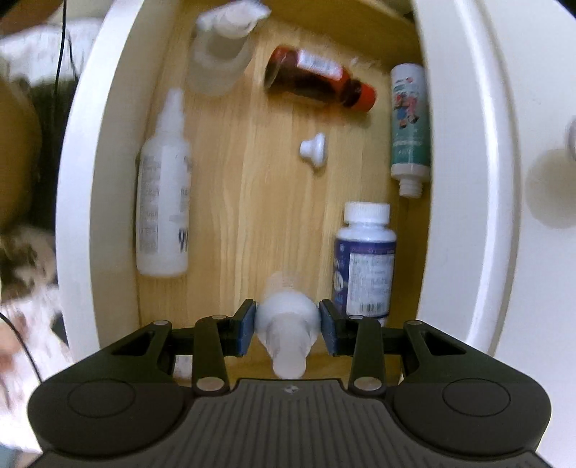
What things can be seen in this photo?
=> Several bottles, a wooden-bottomed drawer, small white objects, black gripper
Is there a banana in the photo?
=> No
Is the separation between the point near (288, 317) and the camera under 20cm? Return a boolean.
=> True
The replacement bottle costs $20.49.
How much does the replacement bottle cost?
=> The replacement bottle costs $20.49.
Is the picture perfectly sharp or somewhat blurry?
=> Somewhat blurry
